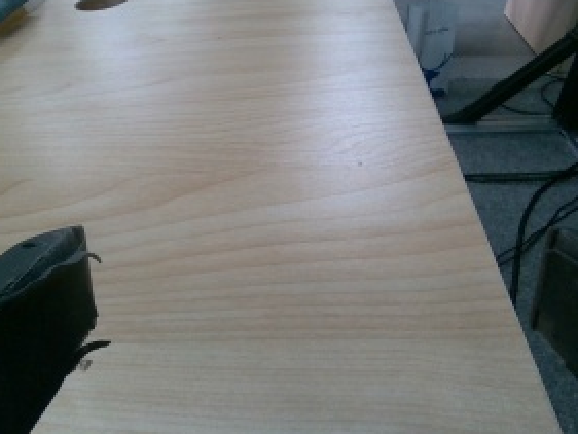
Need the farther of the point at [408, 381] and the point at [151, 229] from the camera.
The point at [151, 229].

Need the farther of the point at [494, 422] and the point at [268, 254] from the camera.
The point at [268, 254].

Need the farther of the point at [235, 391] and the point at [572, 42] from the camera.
The point at [572, 42].

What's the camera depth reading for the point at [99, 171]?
8.2 inches.

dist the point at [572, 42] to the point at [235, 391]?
48.8 inches.

